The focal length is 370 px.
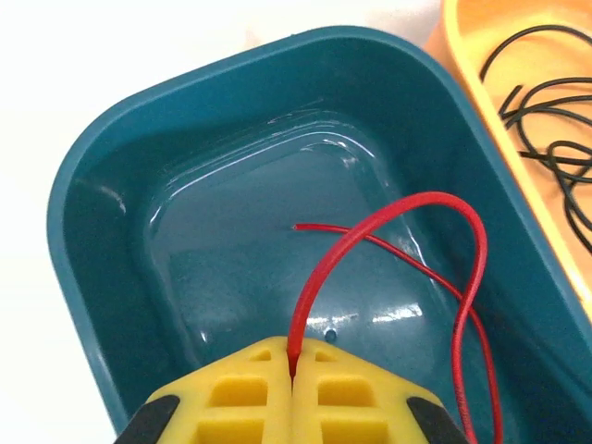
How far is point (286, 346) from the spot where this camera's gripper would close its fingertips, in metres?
0.010

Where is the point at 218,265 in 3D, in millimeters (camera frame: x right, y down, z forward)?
(-36, 21, 186)

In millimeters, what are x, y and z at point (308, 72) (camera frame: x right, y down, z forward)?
(8, -66, 157)

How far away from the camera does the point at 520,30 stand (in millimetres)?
223

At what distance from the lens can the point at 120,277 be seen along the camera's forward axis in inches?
5.88

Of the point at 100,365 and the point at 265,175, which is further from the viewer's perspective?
the point at 265,175

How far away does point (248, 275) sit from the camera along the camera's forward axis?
0.187 m

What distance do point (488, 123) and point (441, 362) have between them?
12.1 cm

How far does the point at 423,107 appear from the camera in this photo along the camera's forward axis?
15.8 cm

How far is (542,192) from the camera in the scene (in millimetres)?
209

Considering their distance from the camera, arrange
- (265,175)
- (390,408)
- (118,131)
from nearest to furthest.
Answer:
(390,408) < (118,131) < (265,175)

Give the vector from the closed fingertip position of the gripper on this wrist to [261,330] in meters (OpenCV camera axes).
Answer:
(-0.015, 0.019, 0.090)

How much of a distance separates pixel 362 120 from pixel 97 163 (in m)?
0.127

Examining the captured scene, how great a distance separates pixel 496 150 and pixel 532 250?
1.62 inches

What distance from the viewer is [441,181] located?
17.1cm

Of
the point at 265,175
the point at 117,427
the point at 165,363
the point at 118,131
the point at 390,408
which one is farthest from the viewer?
the point at 265,175

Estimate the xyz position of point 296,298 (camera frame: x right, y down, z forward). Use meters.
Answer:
(0.003, 0.038, 0.188)

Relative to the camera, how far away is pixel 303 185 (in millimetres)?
196

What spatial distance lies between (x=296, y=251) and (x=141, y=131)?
0.094m

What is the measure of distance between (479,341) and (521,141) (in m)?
0.119

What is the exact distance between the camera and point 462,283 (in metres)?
0.185

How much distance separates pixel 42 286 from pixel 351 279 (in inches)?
6.14

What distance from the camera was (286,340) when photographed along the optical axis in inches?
3.49

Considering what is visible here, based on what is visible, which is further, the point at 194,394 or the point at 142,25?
the point at 142,25

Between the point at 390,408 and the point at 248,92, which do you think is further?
the point at 248,92

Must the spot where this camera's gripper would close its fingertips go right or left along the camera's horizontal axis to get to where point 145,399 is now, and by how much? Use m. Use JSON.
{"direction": "left", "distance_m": 0.052}

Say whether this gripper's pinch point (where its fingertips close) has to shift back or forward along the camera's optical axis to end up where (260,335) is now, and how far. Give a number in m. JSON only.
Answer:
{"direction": "forward", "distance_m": 0.089}
